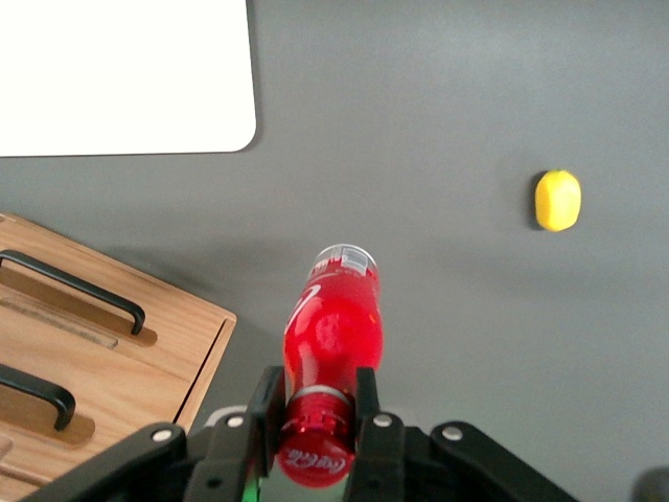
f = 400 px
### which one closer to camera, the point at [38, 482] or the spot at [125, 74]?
point at [38, 482]

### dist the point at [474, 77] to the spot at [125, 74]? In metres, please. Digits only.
0.42

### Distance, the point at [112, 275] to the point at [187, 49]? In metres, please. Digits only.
0.30

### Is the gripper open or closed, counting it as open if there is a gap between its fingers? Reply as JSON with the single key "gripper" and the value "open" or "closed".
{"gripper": "open"}

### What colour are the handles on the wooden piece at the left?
Black

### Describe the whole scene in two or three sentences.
A red bottle lies on a plain grey surface, with its cap end between the two dark fingers of a gripper at the bottom. To the left is a wooden piece with two handles, and a flat white panel with a rounded corner is at the upper left. A small, rounded yellow object sits by itself on the right.

